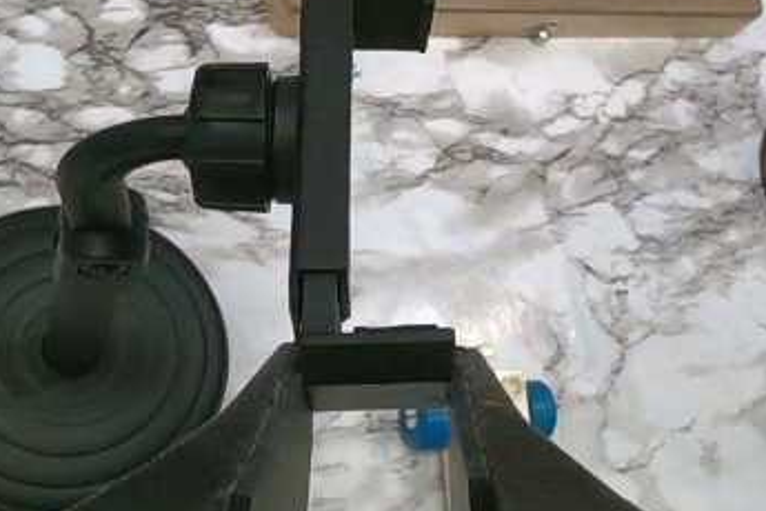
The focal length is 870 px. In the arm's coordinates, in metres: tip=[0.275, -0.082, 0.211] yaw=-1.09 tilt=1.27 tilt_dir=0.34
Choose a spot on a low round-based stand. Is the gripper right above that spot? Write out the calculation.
Low round-based stand: at (18, 436)
Spot straight below the gripper: (383, 369)
Offset right in the picture: about -0.059 m
Offset up in the picture: about 0.013 m, after correcting for the viewing angle (in raw pixels, the point is below the landing spot)
Picture right, in the arm's axes = (cos(yaw), sin(yaw)) = (cos(-1.09), sin(-1.09)) = (0.462, -0.887)
Picture up, in the arm's axes = (-sin(yaw), cos(yaw)) = (0.887, 0.462)
Move = offset right * picture right + offset up * picture up = -0.059 * (0.462, -0.887) + 0.013 * (0.887, 0.462) = (-0.016, 0.058) m
Goal = tip + move = (0.275, -0.082) + (-0.016, 0.058) = (0.259, -0.024) m
Length of the move = sqrt((-0.016)^2 + 0.058^2) = 0.060 m
Lined up (within 0.02 m)? 0.060 >= 0.02, so no
